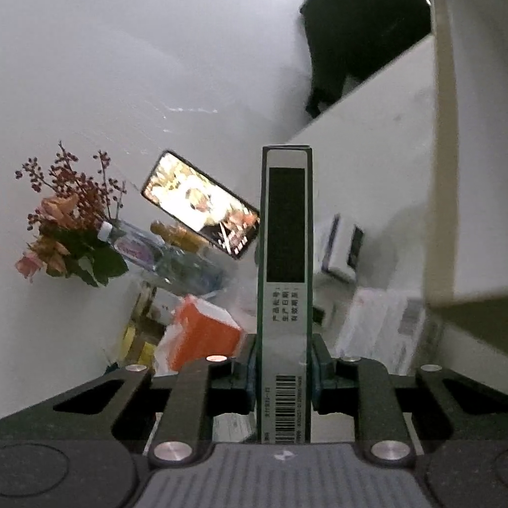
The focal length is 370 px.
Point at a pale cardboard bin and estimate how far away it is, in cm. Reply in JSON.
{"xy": [503, 136], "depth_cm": 16.6}
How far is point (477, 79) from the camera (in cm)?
16.7
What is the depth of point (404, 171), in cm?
33.1
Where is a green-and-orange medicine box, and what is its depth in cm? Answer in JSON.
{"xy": [286, 259], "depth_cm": 12.2}
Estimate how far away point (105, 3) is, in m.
0.772
